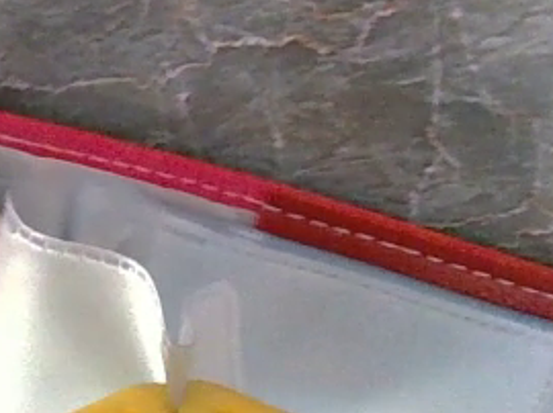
The camera sees the thin sleeve leaf seen at (x=205, y=326) at a depth of 11.5 centimeters.
The camera sees the surface at (x=449, y=39) at a depth of 10.2 centimeters.
The camera sees the surface at (x=142, y=205) at a depth of 11.1 centimeters.
The camera sees the surface at (x=209, y=301) at a depth of 11.4 centimeters.
The camera sees the surface at (x=359, y=127) at a depth of 10.7 centimeters.
The camera sees the surface at (x=470, y=105) at a depth of 10.5 centimeters.
The camera sees the surface at (x=203, y=82) at a depth of 10.7 centimeters.
